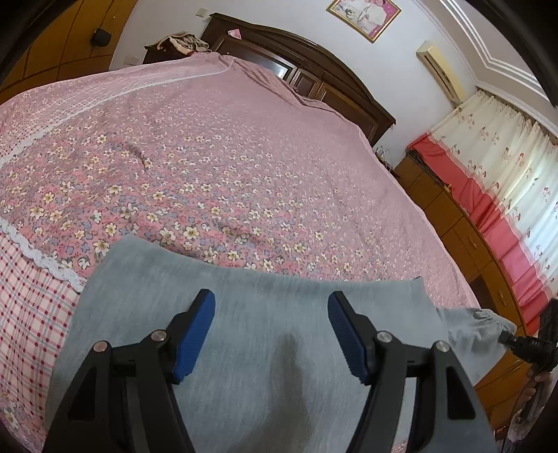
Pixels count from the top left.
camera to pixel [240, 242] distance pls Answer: 19.3 centimeters
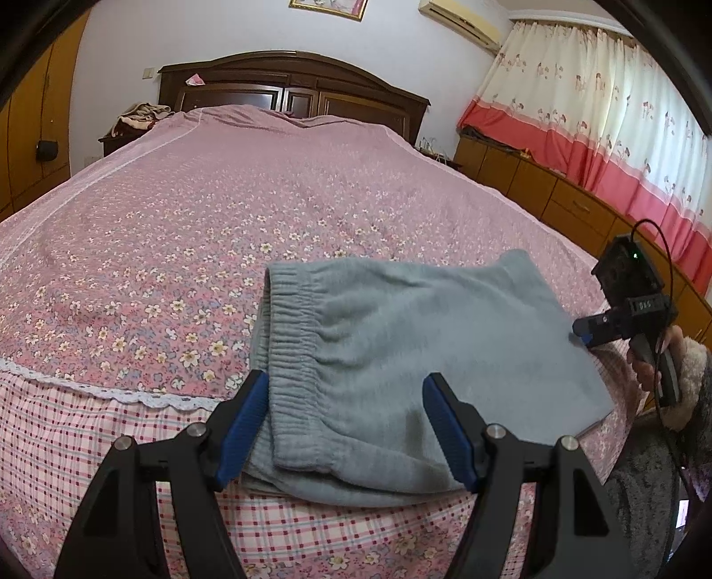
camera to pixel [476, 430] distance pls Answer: 7.8 centimeters
